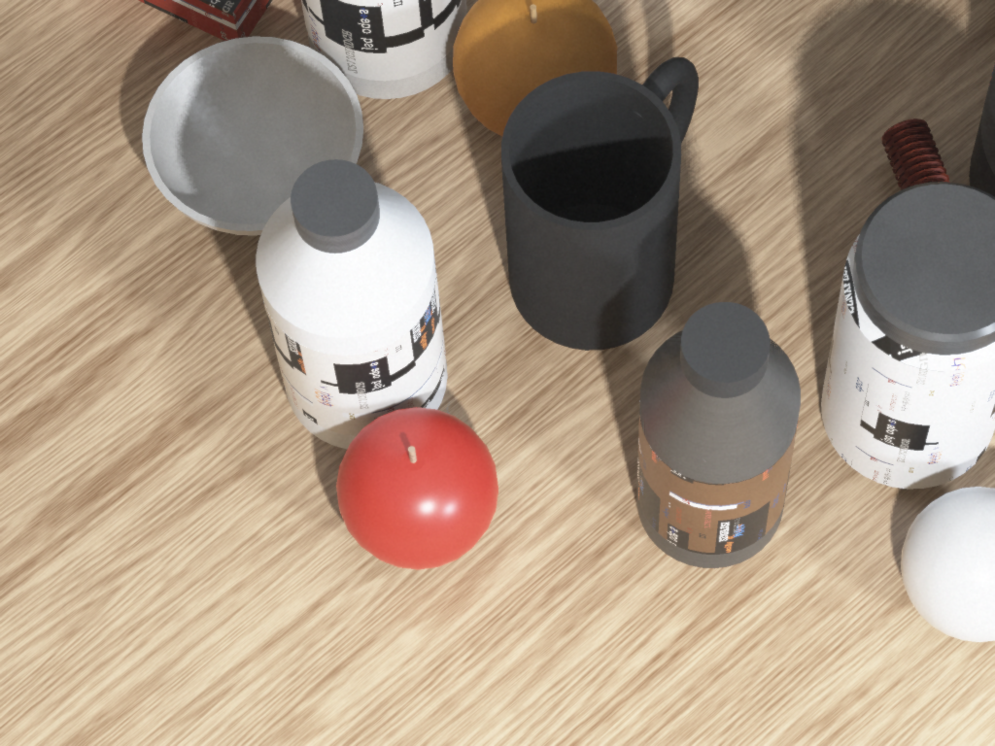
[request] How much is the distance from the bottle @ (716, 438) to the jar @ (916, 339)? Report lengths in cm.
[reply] 7.6
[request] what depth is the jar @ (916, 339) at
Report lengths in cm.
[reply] 97.5
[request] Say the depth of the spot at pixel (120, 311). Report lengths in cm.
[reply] 113.5
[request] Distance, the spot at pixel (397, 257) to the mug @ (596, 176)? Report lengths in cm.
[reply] 14.1
